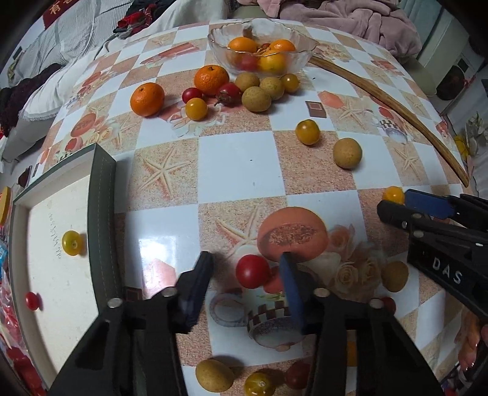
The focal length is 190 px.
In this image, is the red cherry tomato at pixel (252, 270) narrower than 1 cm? No
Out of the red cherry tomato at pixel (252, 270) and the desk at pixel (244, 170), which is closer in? The red cherry tomato
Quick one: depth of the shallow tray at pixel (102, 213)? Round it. 11 cm
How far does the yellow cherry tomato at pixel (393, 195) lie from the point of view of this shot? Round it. 12 cm
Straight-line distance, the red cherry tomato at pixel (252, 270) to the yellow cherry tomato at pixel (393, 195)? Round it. 13 cm
